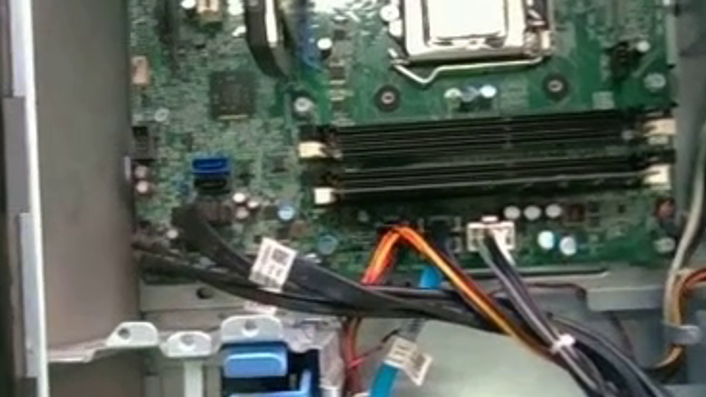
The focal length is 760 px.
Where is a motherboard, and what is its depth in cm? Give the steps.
Pixel: (398, 12)
Edge pixels: (131, 41), (665, 33)
Size in the image = sqrt((665 - 131)^2 + (41 - 33)^2) = 534 px
Real size ≈ 24.3 cm
Distance = focal length * real size / size in the image = 760 * 24.3 / 534 = 34.6 cm
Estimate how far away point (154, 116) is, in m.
0.35
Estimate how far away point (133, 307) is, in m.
0.35
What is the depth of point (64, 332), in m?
0.27
